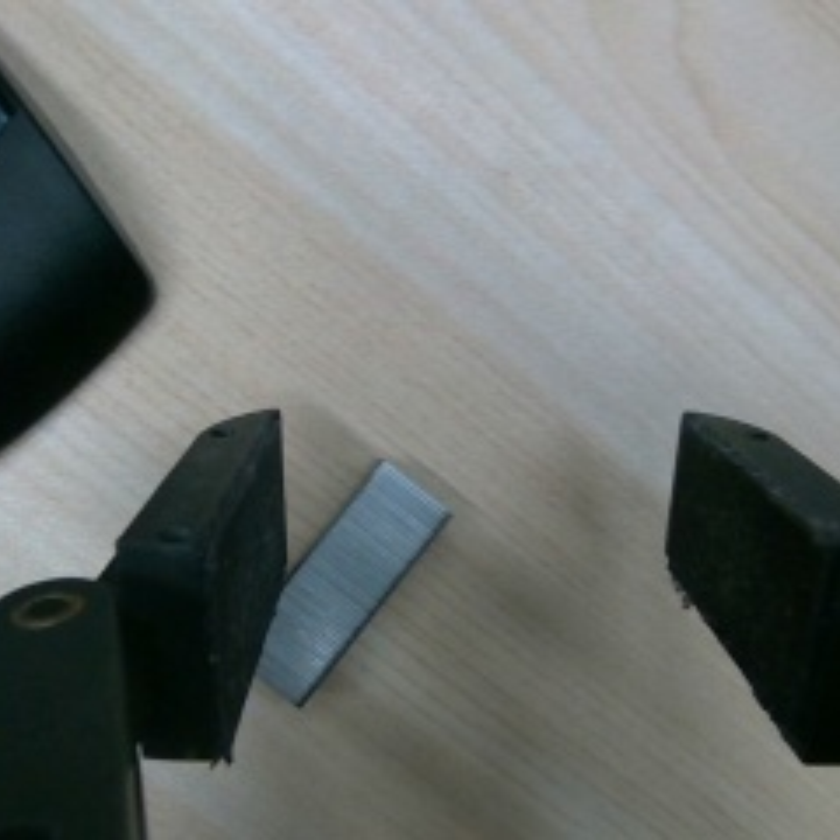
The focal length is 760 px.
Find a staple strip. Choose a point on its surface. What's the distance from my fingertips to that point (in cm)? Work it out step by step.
Where the fingertips would meet: at (472, 463), depth: about 11.2 cm
Staple strip: at (355, 579), depth: about 11.2 cm
Forward = object depth - fingertip depth = 11.2 - 11.2 = 0.0 cm
Right of the fingertips: about -1.7 cm
Down from the fingertips: about 1.7 cm
Straight-line distance = sqrt(forward^2 + right^2 + down^2) = sqrt(0.0^2 + (-1.7)^2 + 1.7^2) = 2.4 cm
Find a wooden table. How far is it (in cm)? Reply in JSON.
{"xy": [754, 211], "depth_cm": 12.3}
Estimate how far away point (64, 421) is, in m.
0.11
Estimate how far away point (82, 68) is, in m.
0.11
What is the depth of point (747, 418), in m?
0.12
